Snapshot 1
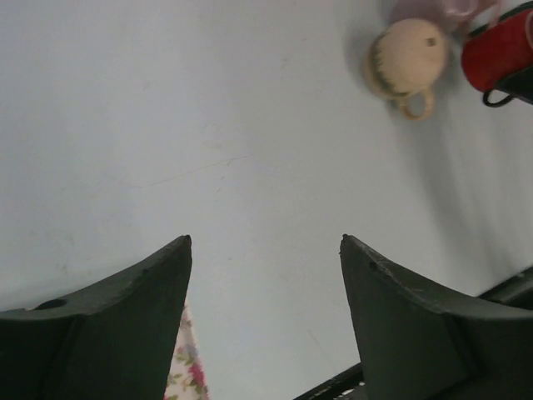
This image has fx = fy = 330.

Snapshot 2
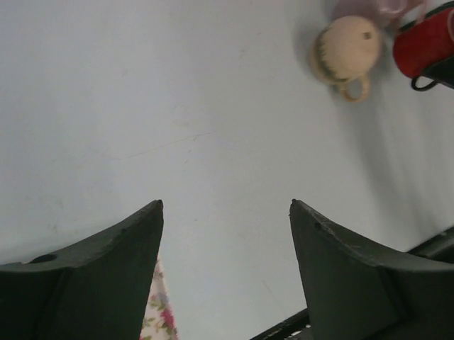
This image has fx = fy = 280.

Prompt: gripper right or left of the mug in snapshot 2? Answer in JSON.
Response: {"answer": "left"}

